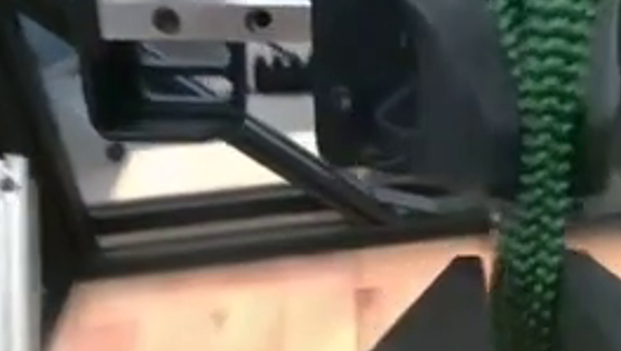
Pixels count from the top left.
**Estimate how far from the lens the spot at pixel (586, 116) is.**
89 mm.

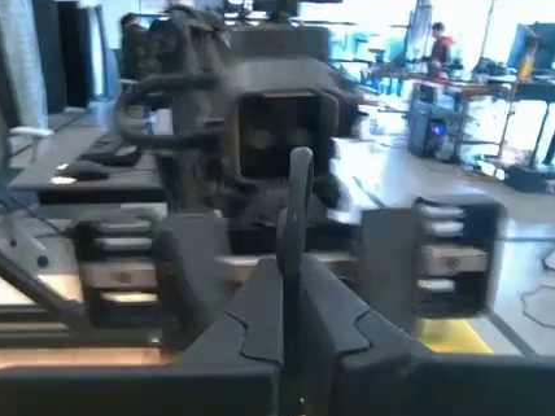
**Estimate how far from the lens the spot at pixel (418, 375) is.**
44 mm.

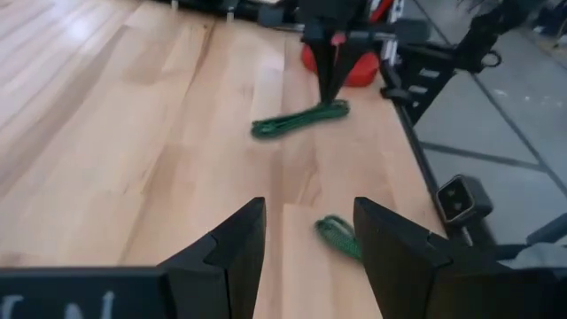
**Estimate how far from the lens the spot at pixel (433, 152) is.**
1928 mm.

